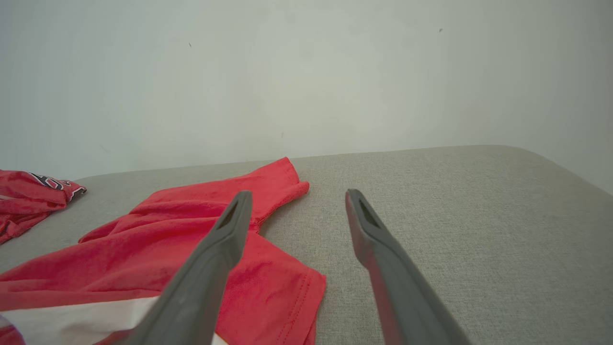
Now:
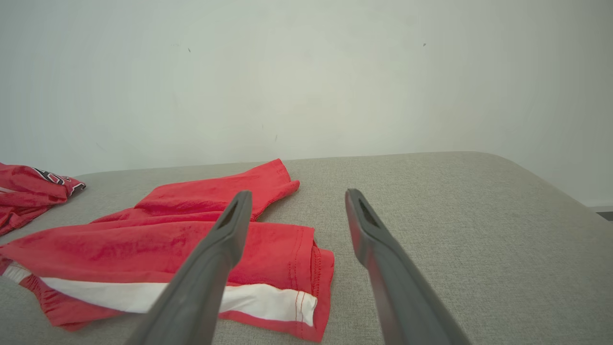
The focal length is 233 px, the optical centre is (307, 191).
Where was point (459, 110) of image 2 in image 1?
[479, 101]
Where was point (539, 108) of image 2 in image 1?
[564, 97]
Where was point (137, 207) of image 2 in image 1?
[134, 214]
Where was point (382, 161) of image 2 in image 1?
[398, 157]
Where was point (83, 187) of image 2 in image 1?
[84, 191]
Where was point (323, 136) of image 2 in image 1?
[332, 132]
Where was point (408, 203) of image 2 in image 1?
[432, 205]
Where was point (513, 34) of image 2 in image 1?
[537, 17]
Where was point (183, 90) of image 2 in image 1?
[185, 87]
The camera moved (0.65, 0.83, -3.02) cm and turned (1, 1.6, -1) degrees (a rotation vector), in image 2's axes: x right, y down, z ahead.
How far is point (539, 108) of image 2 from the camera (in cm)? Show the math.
In image 1: (564, 97)
Lens distortion: too large to triangulate
Depth by eye: about 57.2 cm
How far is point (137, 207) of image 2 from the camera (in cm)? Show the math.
In image 1: (134, 214)
Lens distortion: small
Corrected for the turn = (134, 214) rotated by (-1, -1.6, 1) degrees = (123, 216)
Disparity in x = 123 - 137 = -14 px
Pixels from centre = 123 - 307 = -184 px
Depth = (focal length * move right - pixels from centre * move ahead) / disparity = (233 * 0.65 - (-184) * (-3.02)) / (-14) = (151.45 - 555.68) / (-14) = -404.23 / (-14) = 28.9 cm
